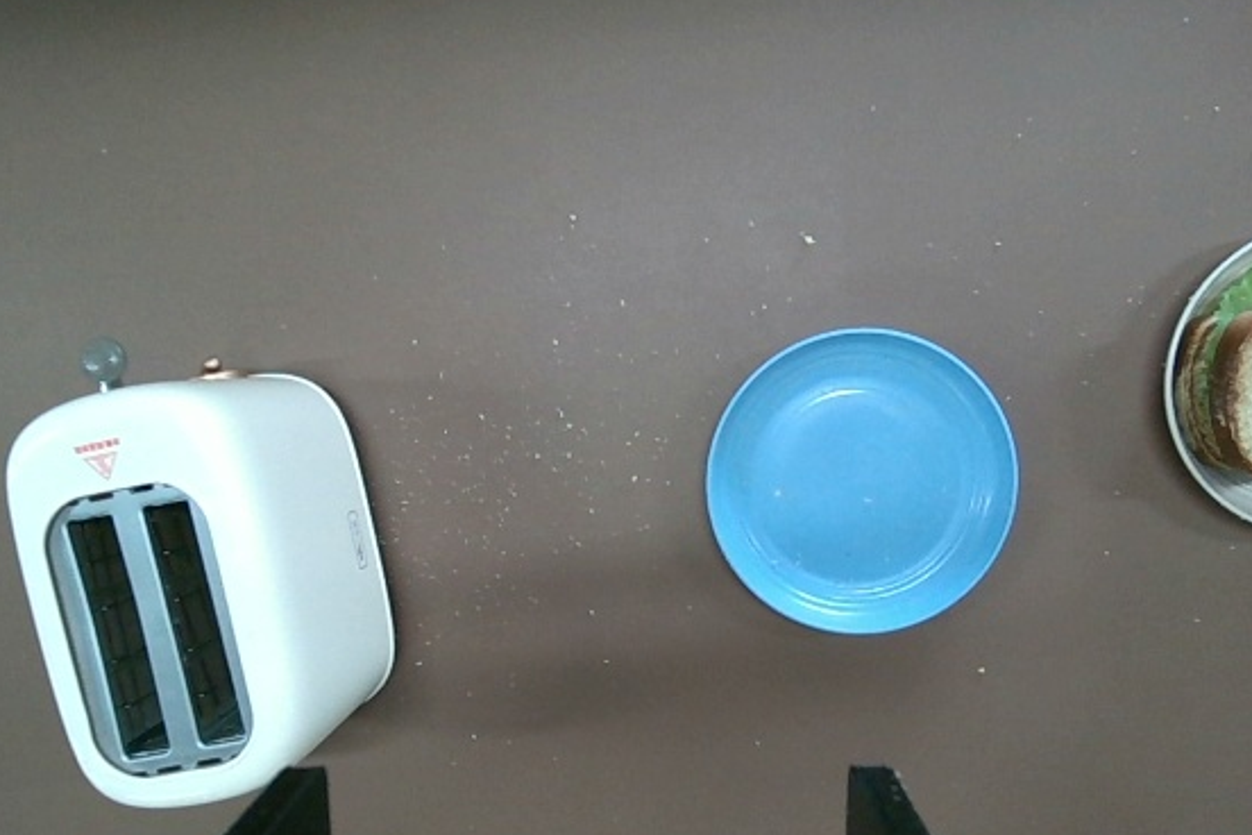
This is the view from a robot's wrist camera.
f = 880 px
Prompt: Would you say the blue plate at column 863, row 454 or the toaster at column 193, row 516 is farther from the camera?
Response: The blue plate

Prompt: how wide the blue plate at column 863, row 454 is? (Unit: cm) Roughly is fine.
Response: Approximately 20 cm

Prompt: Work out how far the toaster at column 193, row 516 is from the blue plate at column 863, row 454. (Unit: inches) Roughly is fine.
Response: Approximately 16 in

